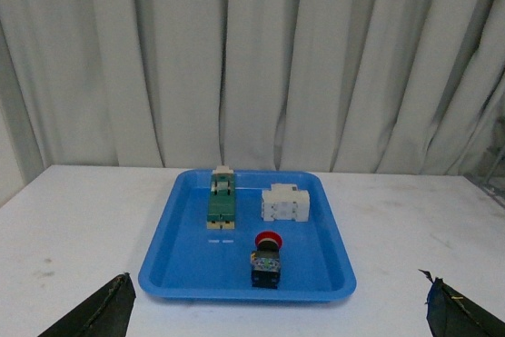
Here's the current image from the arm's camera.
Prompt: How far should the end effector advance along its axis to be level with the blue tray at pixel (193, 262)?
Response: 31.9 cm along the approach axis.

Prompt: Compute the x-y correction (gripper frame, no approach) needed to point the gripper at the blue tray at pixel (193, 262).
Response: Move the gripper 7.7 cm left and 25.7 cm down.

